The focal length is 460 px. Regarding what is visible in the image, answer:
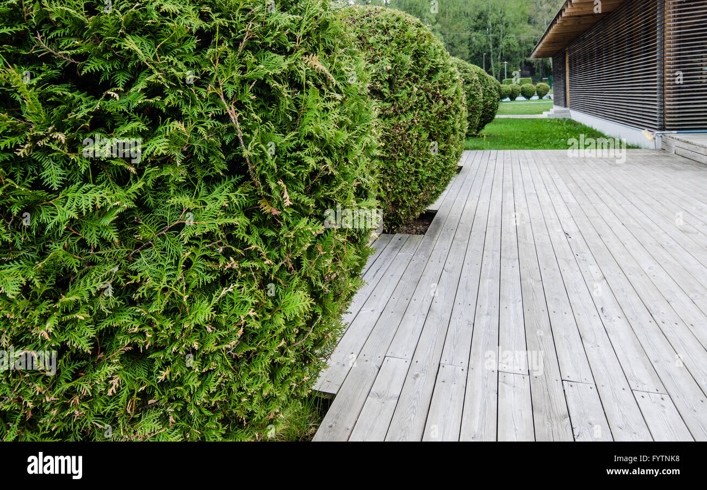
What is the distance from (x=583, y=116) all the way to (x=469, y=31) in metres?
49.3

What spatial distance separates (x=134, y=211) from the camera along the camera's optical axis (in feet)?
4.40

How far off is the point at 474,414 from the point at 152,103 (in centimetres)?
193

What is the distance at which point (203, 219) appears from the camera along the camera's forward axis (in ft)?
4.61

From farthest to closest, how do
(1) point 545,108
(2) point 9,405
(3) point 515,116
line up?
1. (1) point 545,108
2. (3) point 515,116
3. (2) point 9,405

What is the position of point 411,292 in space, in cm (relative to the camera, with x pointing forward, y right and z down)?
(375, 48, 39)

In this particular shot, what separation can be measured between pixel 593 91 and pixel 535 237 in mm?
14315

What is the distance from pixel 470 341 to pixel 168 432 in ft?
6.48

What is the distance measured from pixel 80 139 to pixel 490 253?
13.0 feet

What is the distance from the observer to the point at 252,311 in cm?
155

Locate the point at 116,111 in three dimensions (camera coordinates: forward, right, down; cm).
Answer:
(129, -67, -38)

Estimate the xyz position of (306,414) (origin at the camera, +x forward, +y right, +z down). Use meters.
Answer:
(2.28, -0.23, 0.84)

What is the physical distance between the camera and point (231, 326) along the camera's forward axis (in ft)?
4.90

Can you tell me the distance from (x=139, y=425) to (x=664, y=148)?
38.5 feet

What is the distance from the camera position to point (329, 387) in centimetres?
251

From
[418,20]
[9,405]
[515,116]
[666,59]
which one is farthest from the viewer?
[515,116]

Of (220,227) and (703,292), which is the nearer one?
(220,227)

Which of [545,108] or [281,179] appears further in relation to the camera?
[545,108]

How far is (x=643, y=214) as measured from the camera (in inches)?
215

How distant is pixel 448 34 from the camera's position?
6225 cm

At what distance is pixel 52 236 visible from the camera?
1.27m

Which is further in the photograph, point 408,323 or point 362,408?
point 408,323

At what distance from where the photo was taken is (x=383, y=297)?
3.67 m
